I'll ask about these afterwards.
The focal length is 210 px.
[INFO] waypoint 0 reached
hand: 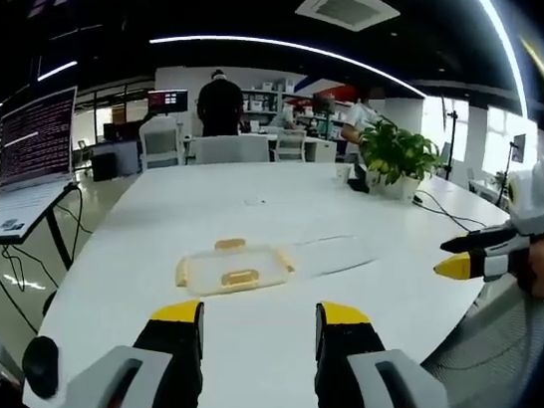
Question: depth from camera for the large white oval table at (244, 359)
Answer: 7.9 in

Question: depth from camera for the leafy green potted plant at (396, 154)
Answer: 28.5 in

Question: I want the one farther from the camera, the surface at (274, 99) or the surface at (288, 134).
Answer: The surface at (274, 99)

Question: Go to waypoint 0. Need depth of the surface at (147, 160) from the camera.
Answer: 84.7 in

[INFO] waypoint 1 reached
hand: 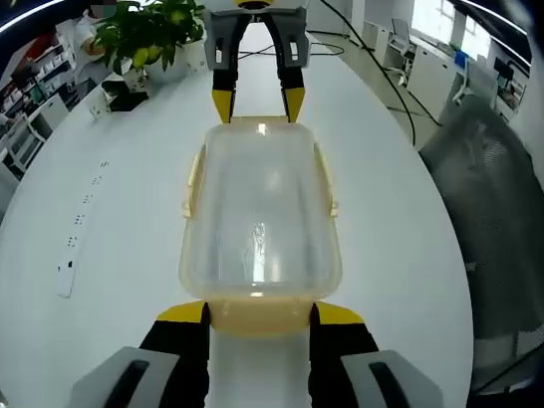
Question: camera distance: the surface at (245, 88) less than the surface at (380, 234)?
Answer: No

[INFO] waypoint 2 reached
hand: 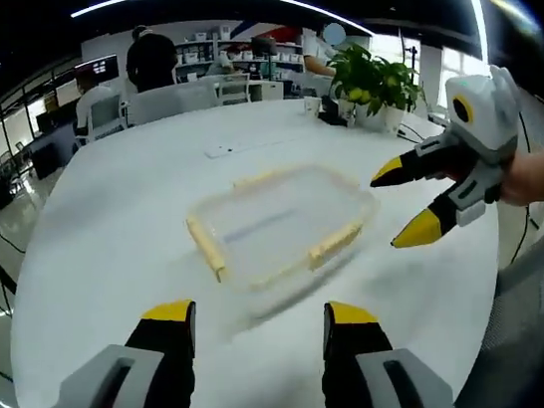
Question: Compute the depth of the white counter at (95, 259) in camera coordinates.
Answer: 8.0 in

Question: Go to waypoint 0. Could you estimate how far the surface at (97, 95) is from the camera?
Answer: 147.6 in

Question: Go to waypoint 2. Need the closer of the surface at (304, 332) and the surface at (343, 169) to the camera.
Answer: The surface at (304, 332)

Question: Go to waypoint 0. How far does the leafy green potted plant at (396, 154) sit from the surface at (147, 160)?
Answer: 96.4 in

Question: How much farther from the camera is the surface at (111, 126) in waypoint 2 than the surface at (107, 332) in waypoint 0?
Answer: 56.7 in

